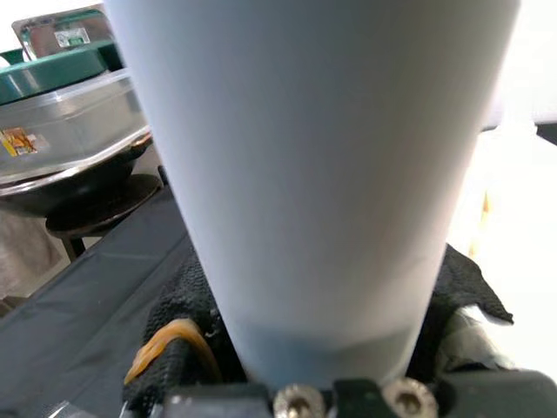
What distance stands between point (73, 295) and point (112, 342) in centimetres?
10.9

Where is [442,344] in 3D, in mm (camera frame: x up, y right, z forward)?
(-25, 30, 64)

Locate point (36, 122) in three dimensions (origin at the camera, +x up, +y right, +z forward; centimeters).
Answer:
(13.4, -39.2, 56.4)

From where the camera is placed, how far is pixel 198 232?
61 mm

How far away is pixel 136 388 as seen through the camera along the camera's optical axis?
61mm

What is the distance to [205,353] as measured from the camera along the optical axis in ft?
0.20

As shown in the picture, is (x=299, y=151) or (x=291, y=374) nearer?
(x=299, y=151)

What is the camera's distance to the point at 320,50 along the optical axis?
0.04 m

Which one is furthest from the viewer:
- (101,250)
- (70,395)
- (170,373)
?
(101,250)

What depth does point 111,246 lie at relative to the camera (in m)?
0.50

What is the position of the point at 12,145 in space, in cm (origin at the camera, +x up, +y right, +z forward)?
(9.9, -44.1, 57.8)

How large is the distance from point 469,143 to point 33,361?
41.0 centimetres

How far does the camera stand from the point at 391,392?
5.4cm

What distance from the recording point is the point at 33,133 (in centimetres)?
57.4

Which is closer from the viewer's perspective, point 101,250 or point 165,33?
point 165,33

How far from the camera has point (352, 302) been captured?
6.1cm

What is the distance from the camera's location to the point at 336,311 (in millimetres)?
62

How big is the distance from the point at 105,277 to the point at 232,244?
1.437 feet

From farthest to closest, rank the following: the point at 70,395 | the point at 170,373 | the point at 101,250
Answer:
the point at 101,250, the point at 70,395, the point at 170,373

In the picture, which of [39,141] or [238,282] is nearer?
[238,282]
